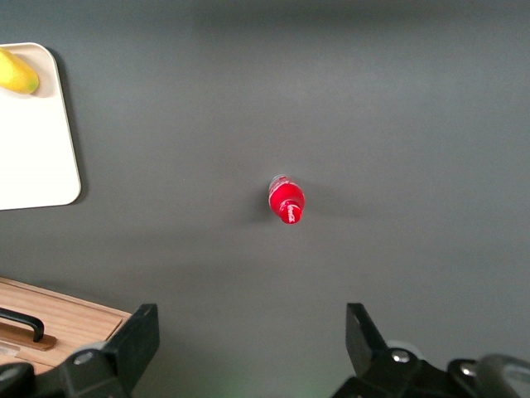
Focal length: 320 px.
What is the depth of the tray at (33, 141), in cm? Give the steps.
True span ≈ 27.1 cm
Edges: (40, 46), (40, 206)
Span in the image = 206 - 46 = 160 px
Distance from the camera = focal length * true span / span in the image = 320 * 27.1 / 160 = 54.2 cm
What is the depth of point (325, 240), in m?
0.595
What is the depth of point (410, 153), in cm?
56.7
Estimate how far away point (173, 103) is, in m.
0.541
